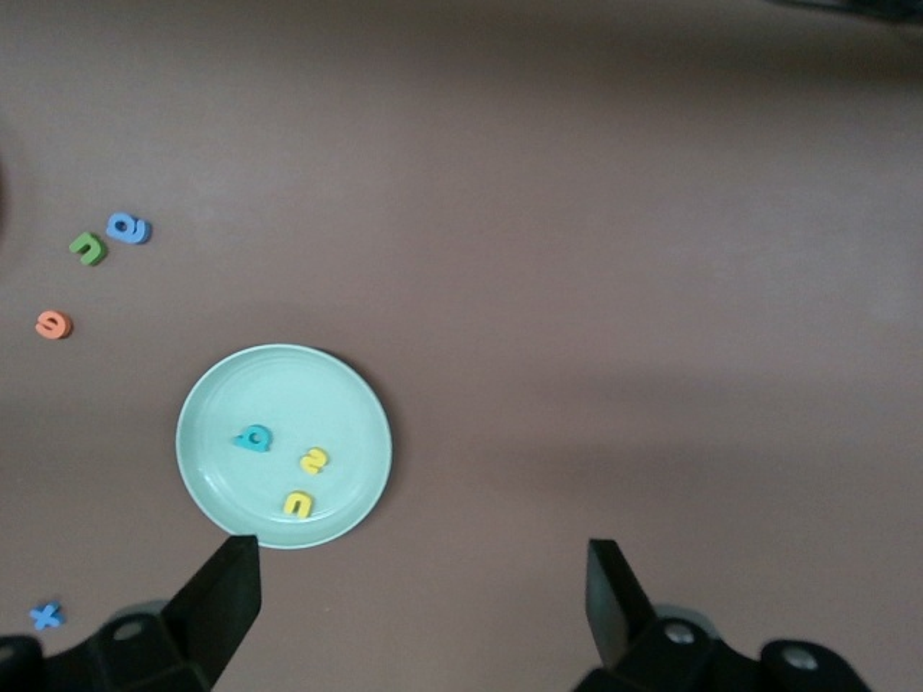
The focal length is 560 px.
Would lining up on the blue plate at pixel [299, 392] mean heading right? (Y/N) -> N
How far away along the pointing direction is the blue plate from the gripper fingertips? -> around 36.8cm
